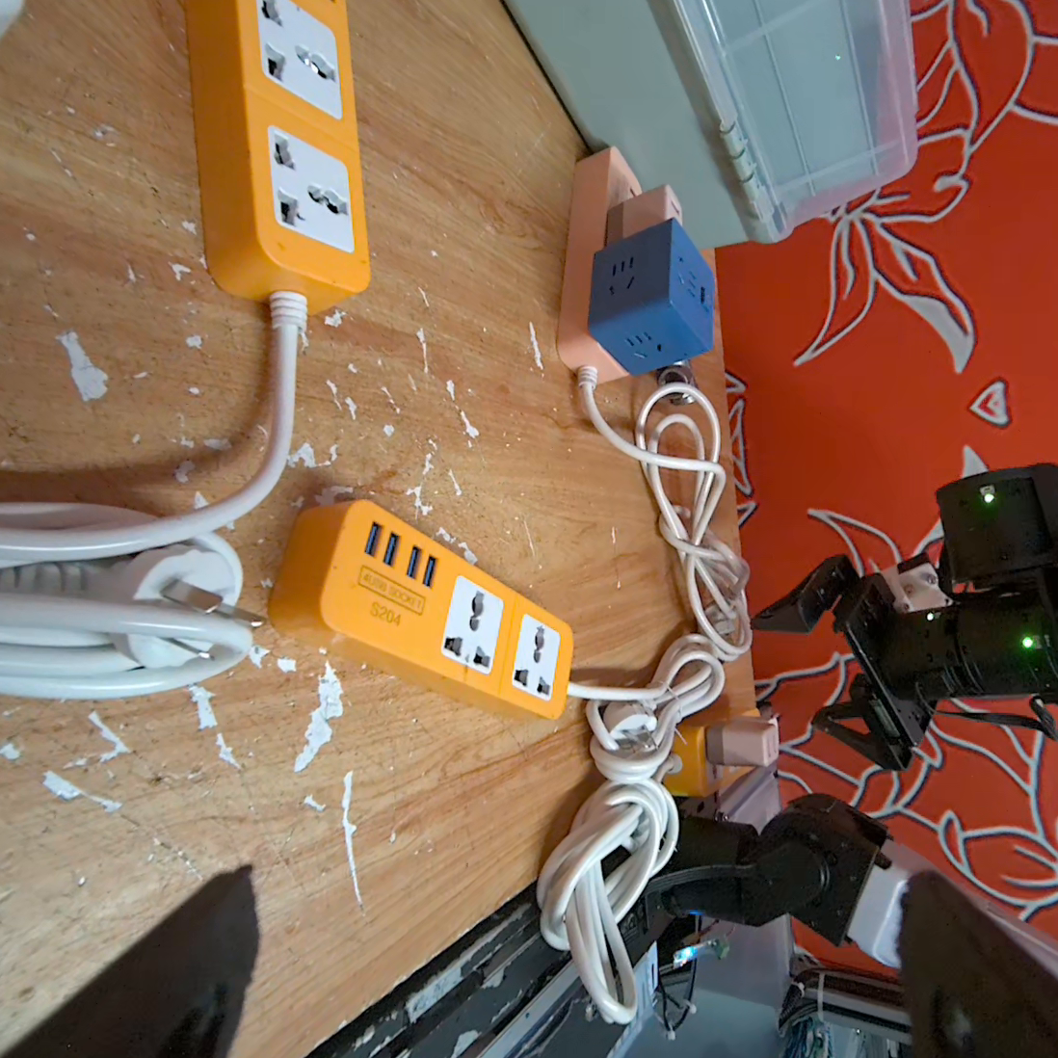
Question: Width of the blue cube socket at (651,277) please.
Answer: It's about 83 millimetres across.

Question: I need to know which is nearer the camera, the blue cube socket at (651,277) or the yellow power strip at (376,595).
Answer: Pretty sure it's the yellow power strip.

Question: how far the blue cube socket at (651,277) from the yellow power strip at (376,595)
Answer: Just about 244 millimetres.

